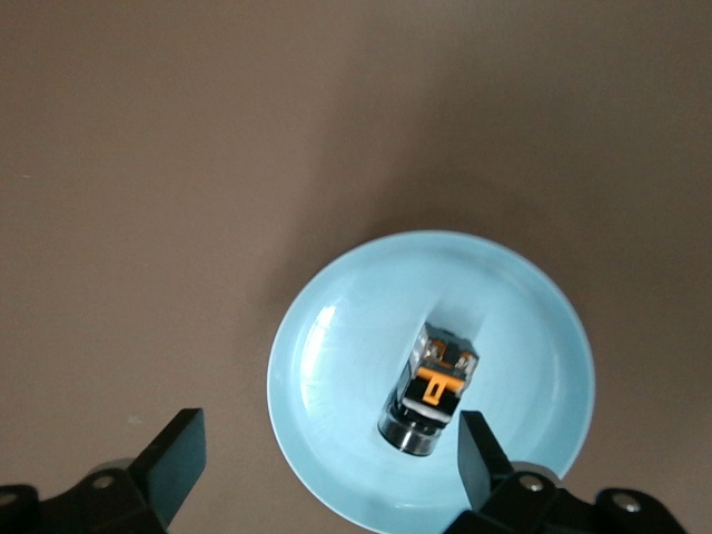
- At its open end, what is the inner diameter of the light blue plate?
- roughly 18 cm
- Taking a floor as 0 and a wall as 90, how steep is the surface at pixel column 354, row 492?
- roughly 32°
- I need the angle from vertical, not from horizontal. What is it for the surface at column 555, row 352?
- roughly 66°
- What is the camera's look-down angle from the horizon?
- roughly 83°
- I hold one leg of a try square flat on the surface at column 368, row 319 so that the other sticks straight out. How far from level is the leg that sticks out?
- roughly 90°
